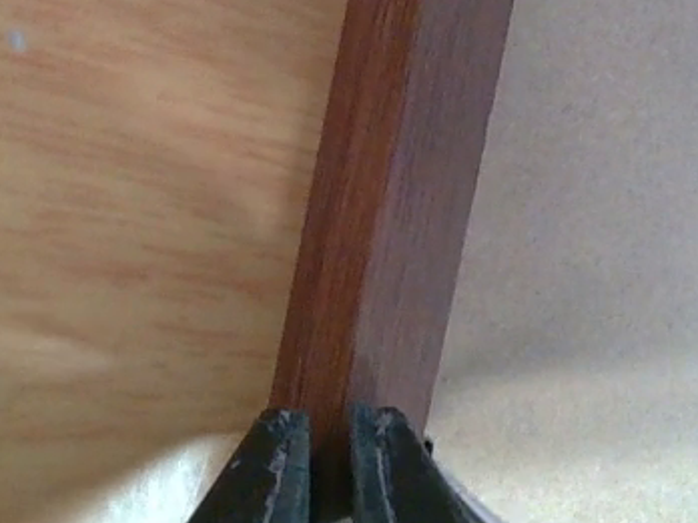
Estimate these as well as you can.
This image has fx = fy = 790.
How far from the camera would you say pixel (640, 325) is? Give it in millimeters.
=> I'd estimate 150 millimeters.
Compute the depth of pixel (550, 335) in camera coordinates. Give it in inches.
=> The camera is 5.3 inches from pixel (550, 335).
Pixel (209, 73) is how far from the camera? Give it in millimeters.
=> Maybe 93 millimeters.
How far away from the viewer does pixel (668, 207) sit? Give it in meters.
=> About 0.145 meters.
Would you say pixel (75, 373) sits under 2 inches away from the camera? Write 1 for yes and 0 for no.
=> 0
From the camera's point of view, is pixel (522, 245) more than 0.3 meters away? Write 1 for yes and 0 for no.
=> 0
